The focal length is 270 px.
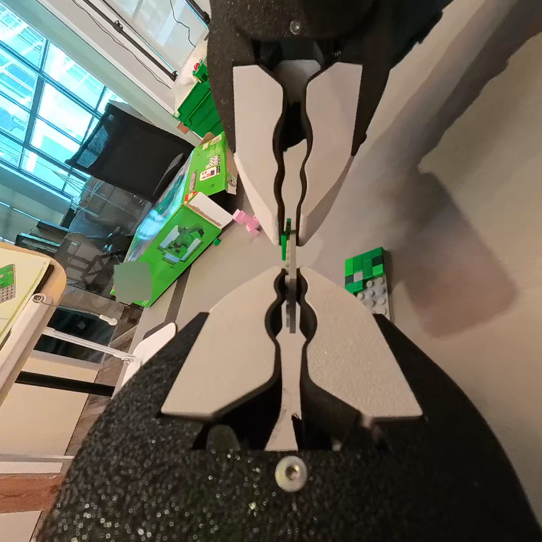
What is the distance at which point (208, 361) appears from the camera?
0.251 ft

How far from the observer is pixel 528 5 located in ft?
0.67

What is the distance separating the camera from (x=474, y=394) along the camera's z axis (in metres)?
0.12

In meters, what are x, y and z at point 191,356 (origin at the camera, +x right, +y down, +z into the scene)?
(-0.023, 0.026, 0.078)

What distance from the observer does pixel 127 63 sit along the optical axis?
3.65m

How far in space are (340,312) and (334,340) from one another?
1.5 cm

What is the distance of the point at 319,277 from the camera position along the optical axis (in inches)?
4.51

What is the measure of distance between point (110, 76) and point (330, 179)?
4800 millimetres

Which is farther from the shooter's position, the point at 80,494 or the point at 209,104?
the point at 209,104

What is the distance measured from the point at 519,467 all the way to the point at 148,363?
149 mm

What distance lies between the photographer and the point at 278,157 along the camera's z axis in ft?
0.50

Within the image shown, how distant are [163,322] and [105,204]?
12.315ft

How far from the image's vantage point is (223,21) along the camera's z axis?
14.3 cm

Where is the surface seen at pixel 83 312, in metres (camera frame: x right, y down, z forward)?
(-2.379, 0.557, 3.571)

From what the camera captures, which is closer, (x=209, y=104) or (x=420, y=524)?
(x=420, y=524)

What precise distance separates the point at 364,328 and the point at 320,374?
25 millimetres

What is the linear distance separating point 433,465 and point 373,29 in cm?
17.5

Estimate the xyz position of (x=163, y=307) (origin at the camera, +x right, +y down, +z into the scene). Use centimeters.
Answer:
(-19.9, 7.3, 51.7)

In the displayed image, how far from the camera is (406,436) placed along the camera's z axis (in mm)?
55

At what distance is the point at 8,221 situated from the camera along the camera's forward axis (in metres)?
4.85
